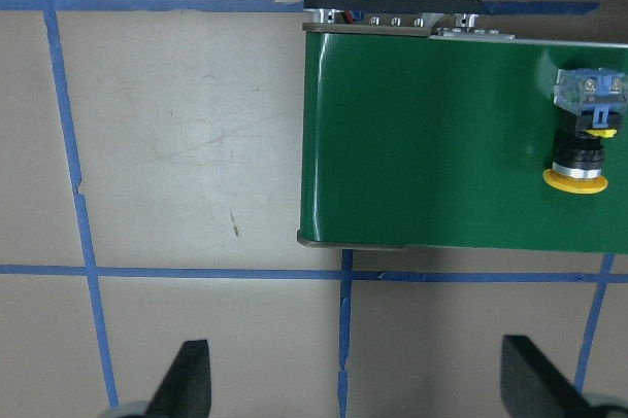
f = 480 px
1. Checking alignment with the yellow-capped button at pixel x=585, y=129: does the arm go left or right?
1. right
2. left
1. right
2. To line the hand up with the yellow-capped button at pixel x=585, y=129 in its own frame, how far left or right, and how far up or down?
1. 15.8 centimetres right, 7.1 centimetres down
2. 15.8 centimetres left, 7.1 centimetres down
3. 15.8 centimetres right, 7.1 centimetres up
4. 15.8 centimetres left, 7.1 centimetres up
3. 15.8 centimetres right, 7.1 centimetres up
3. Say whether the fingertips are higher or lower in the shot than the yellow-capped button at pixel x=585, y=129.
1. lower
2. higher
1. lower
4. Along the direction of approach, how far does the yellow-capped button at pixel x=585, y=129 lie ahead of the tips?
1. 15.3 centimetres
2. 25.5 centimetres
1. 15.3 centimetres
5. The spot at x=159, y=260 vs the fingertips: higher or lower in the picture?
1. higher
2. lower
1. higher
